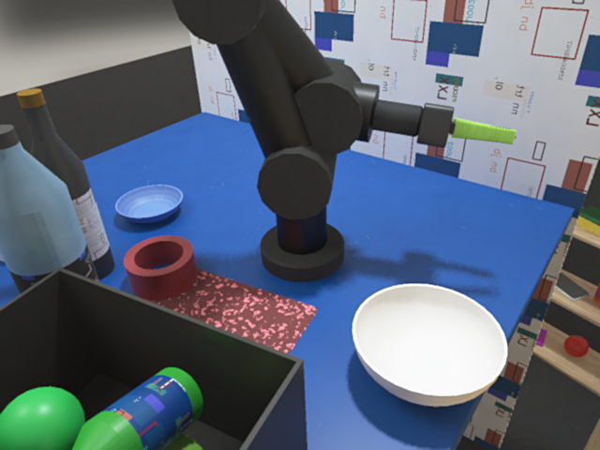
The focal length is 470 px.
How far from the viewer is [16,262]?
1.709 ft

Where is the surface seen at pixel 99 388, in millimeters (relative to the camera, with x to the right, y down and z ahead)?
(-248, 202, 582)

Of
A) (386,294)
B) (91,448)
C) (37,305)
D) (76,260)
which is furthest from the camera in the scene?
(386,294)

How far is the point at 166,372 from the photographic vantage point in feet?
1.442

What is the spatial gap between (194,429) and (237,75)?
433 millimetres

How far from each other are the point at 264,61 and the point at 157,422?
0.427 m

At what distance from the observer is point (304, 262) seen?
2.397 feet

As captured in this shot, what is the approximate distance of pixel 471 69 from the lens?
89.8 centimetres

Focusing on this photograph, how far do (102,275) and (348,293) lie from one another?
1.308 feet

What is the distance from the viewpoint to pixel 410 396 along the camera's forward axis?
0.502m

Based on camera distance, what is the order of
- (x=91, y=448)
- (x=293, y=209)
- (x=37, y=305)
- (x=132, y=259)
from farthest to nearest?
(x=132, y=259) → (x=293, y=209) → (x=37, y=305) → (x=91, y=448)

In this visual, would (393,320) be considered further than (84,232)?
No

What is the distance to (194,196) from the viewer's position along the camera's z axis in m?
0.990

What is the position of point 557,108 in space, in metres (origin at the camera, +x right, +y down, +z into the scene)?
(0.458, -0.208, 0.838)

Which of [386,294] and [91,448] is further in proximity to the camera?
[386,294]

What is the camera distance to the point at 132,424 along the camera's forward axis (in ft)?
1.228

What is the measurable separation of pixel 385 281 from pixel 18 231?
50.2 centimetres

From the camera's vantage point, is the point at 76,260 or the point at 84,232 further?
the point at 84,232

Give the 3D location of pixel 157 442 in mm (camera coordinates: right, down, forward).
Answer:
(-118, 179, 387)

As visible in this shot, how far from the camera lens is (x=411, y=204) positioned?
931mm

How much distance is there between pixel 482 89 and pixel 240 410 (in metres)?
0.739

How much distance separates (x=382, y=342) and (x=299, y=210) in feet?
0.708

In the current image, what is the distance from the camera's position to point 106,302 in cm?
49.8
